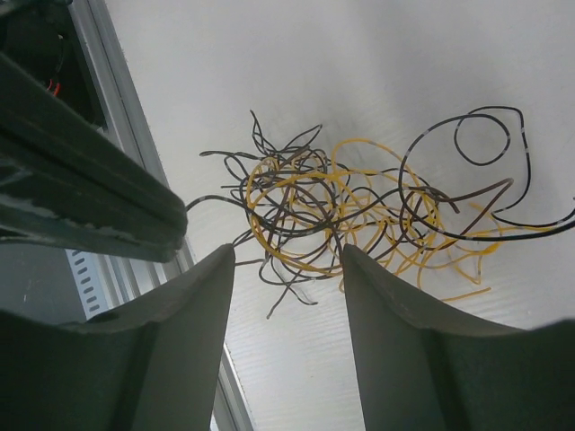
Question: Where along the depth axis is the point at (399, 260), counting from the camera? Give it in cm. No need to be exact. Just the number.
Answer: 25

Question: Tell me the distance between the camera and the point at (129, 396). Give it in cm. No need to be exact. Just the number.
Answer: 6

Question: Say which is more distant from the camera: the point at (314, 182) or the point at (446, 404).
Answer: point at (314, 182)

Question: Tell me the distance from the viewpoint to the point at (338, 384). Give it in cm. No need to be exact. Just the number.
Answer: 27

